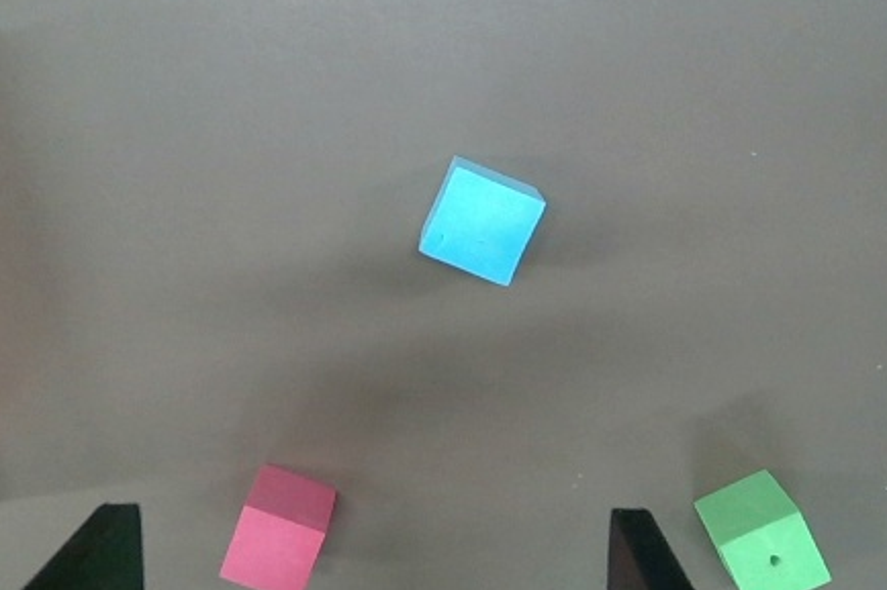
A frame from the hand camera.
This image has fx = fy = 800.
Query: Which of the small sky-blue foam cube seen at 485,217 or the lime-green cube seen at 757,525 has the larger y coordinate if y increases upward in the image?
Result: the small sky-blue foam cube
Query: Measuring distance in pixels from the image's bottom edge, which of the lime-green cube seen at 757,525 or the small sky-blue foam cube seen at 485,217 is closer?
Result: the lime-green cube
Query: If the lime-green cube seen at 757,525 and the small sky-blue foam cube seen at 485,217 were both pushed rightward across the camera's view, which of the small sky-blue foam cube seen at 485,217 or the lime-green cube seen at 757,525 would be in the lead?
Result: the lime-green cube
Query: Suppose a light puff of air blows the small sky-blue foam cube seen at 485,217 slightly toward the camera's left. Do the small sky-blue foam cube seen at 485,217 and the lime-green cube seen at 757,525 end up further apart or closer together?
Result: further apart
